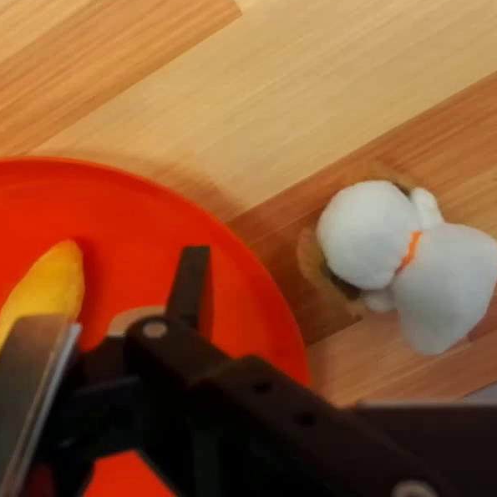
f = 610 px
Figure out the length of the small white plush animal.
6.2 cm.

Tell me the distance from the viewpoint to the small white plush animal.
19.4 cm, roughly.

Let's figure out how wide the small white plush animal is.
3.8 cm

